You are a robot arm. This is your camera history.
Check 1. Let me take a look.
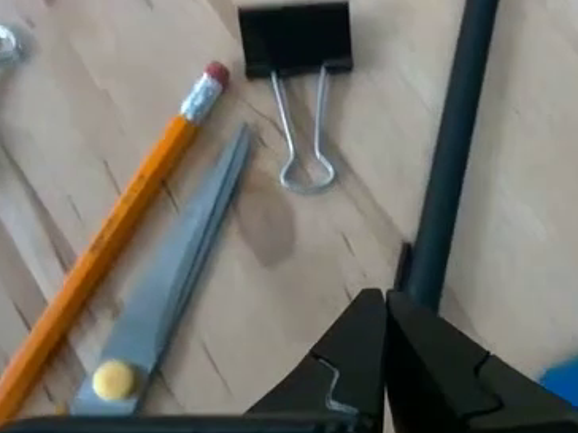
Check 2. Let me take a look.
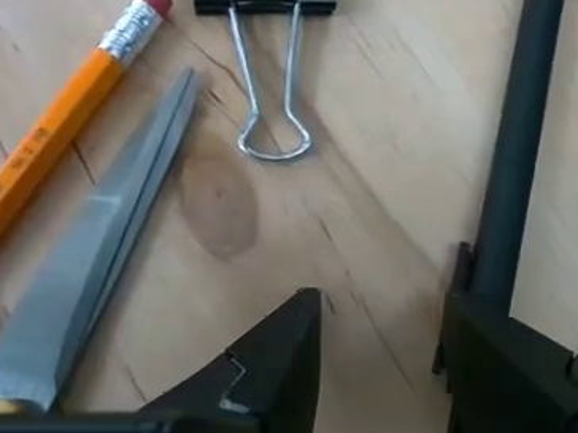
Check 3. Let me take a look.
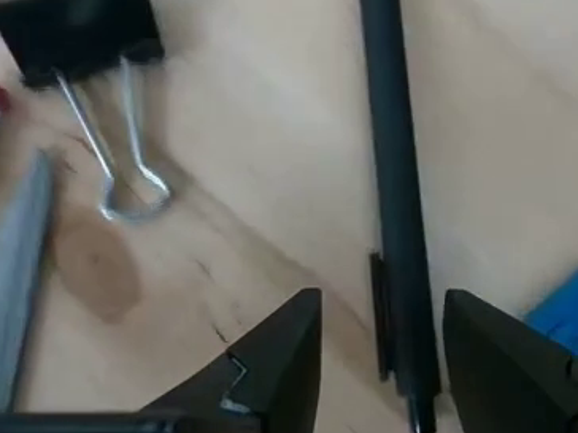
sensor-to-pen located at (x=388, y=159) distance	120 millimeters
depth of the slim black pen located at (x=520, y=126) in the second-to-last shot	112 millimeters
